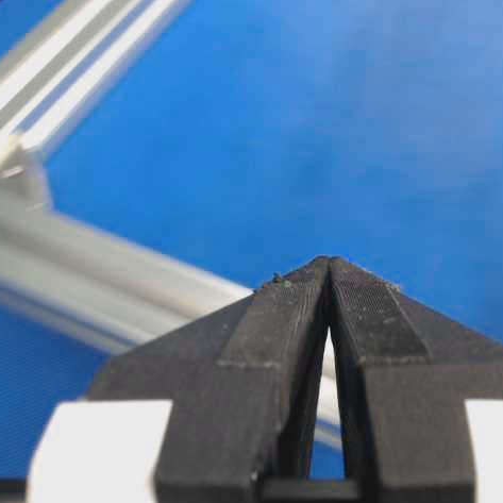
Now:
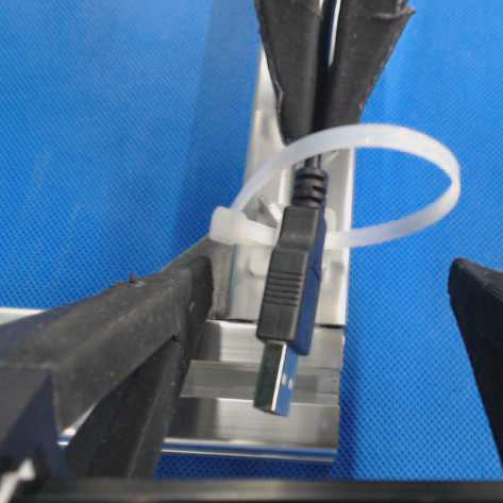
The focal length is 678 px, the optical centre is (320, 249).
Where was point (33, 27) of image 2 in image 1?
[432, 159]
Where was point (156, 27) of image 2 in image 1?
out of view
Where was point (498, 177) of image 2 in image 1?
out of view
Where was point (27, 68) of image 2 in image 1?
[424, 188]
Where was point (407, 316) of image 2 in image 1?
out of view
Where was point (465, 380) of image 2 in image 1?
out of view
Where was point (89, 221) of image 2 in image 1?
[460, 318]
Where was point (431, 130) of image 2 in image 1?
out of view
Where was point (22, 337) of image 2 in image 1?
on the gripper
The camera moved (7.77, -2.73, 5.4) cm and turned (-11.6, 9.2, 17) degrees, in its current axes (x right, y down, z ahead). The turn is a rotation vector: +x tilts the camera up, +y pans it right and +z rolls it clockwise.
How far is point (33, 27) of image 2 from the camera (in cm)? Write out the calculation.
In image 1: (432, 159)
Lens distortion: small
Without the rotation = (432, 159) rotated by (11.6, -9.2, -17) degrees = (273, 3)
Disparity in x = 273 - 33 = 240 px
Pixels from centre = 273 - 320 = -47 px
Depth = (focal length × move right - pixels from centre × move ahead) / disparity = (678 × 7.77 - (-47) × 5.4) / 240 = (5268.06 - (-253.8)) / 240 = 5521.86 / 240 = 23.0 cm
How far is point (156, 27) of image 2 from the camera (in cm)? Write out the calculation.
In image 1: out of view, so can't triangulate
Depth ≈ 23.0 cm
